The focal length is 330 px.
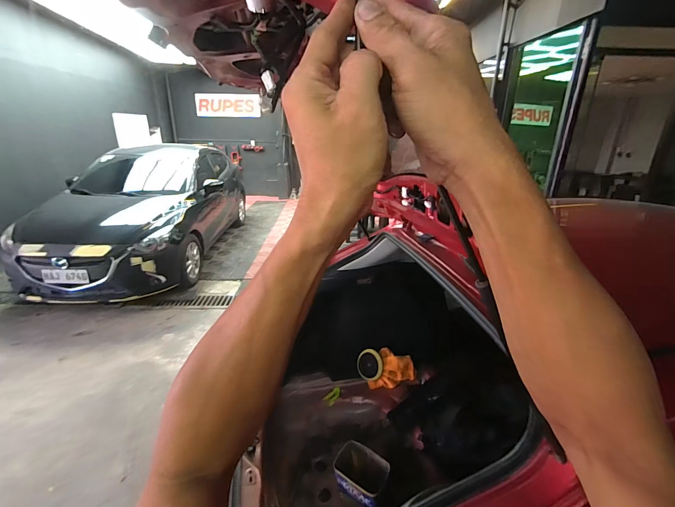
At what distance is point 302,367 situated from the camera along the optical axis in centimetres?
169.9

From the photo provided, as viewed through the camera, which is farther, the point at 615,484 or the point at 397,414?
the point at 397,414

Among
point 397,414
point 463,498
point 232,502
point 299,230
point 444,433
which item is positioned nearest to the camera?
point 299,230

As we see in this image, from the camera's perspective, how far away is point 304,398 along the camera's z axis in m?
1.642

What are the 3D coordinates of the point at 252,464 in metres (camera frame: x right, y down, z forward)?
(-0.292, 0.719, 1.130)

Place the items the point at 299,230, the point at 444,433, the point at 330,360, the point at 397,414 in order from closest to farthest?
the point at 299,230, the point at 444,433, the point at 397,414, the point at 330,360

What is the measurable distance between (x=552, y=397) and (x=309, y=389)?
1.541 metres

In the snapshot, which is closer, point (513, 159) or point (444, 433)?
point (513, 159)

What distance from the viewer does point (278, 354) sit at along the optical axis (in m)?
0.260

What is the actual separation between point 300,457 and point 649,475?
1462 mm

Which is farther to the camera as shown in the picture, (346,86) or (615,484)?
(615,484)

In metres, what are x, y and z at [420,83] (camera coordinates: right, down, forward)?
(0.051, -0.104, 0.203)

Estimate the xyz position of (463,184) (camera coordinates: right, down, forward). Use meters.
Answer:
(0.089, -0.049, 0.233)

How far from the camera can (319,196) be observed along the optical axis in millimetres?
218

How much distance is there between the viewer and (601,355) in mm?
230

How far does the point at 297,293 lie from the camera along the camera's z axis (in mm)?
245

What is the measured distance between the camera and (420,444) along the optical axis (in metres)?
1.327

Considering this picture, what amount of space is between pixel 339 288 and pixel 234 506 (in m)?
1.114

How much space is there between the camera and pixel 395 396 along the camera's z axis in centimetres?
159.9

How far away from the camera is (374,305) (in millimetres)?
1800

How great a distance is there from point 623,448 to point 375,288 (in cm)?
155.4

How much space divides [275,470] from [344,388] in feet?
1.631

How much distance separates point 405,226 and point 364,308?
0.632m
